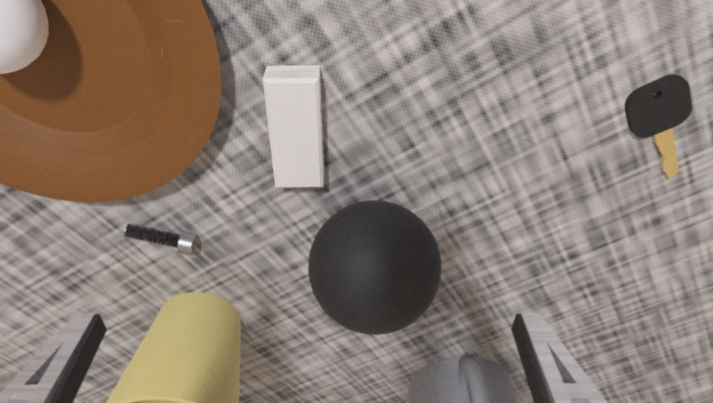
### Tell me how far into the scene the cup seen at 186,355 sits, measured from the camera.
about 261 millimeters

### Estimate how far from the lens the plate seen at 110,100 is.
about 222 millimeters

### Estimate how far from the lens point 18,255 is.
about 282 millimeters

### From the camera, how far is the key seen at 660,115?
about 234 millimeters

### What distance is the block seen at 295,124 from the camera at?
about 217 millimeters

